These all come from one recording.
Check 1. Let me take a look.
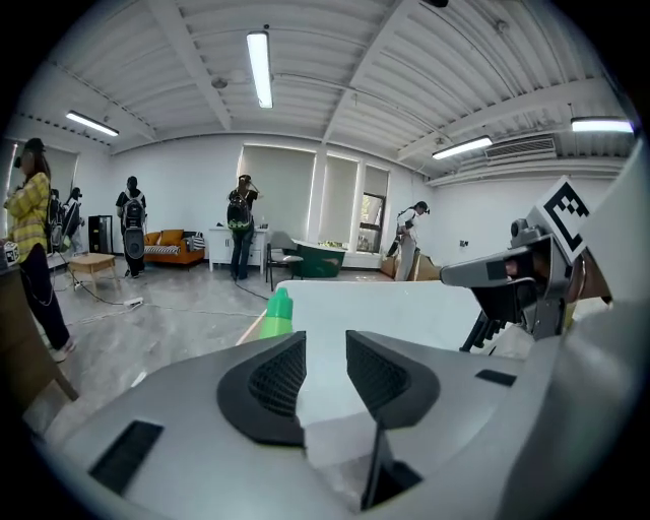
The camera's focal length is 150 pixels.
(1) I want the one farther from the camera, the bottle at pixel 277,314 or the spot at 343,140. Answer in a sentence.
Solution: For the bottle at pixel 277,314 versus the spot at 343,140, the deeper object is the spot at 343,140.
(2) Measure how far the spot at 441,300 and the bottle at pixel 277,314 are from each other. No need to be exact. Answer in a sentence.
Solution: From the spot at 441,300 to the bottle at pixel 277,314 it is 1.4 m.
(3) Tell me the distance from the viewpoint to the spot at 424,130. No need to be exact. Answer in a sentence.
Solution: Along the camera's viewing axis, the spot at 424,130 is 1.9 m out.
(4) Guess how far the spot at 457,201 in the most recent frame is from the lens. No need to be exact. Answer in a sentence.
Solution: The depth of the spot at 457,201 in the most recent frame is 2.8 m.
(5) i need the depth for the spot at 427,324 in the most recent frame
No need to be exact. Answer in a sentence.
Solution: The camera's distance to the spot at 427,324 in the most recent frame comes out to 1.1 m.
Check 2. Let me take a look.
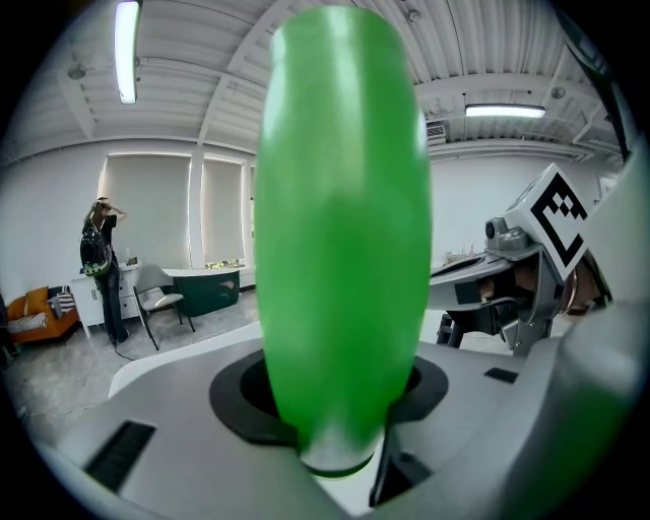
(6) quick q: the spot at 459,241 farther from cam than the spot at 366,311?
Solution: Yes.
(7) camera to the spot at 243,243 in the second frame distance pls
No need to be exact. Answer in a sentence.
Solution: From the look of it, the spot at 243,243 in the second frame is 2.7 m from the camera.
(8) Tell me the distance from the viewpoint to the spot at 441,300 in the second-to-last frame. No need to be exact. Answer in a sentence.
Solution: Measured from the camera, the spot at 441,300 in the second-to-last frame is 1.0 m away.
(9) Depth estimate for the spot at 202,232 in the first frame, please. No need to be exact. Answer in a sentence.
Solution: The spot at 202,232 in the first frame has a depth from the camera of 2.5 m.
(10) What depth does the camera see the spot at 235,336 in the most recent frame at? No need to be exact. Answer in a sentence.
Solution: The distance between the lens and the spot at 235,336 in the most recent frame is 0.5 m.
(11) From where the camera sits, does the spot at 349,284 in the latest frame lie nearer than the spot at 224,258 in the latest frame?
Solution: Yes.
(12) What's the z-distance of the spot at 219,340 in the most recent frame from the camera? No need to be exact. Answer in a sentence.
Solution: From the look of it, the spot at 219,340 in the most recent frame is 0.5 m from the camera.
